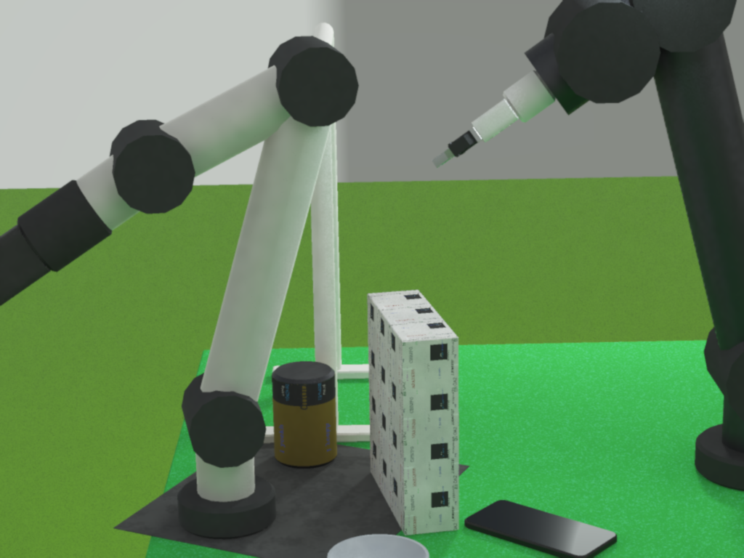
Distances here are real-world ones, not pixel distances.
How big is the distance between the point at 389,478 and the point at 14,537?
1670 millimetres

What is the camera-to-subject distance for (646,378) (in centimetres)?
221.4

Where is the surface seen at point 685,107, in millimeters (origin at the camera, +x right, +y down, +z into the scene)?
(331, -181, 1751)

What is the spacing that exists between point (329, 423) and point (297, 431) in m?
0.040

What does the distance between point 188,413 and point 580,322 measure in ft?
9.589

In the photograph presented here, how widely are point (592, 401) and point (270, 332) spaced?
572 millimetres

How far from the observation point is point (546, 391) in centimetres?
216.9

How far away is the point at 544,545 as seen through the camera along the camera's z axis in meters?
1.704

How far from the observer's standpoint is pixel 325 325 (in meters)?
1.967

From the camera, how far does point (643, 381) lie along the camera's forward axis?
2203 millimetres

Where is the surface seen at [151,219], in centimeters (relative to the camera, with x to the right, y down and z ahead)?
(-77.2, -21.0, 579.4)

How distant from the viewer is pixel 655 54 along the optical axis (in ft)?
5.608

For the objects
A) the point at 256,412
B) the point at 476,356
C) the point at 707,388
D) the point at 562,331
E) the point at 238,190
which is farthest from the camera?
the point at 238,190

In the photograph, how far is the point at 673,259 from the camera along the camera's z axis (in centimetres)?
516.6

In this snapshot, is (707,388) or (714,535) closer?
(714,535)

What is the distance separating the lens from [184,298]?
4.847m

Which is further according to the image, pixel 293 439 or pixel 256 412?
pixel 293 439
